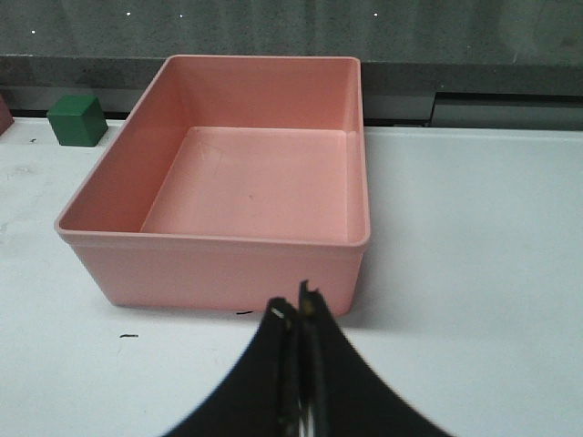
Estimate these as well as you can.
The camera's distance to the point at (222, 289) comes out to 379mm.
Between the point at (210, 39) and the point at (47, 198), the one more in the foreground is the point at (47, 198).
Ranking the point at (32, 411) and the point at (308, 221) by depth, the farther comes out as the point at (308, 221).
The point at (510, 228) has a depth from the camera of 476mm.
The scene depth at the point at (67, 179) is 556mm.
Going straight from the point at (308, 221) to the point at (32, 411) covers 295mm.
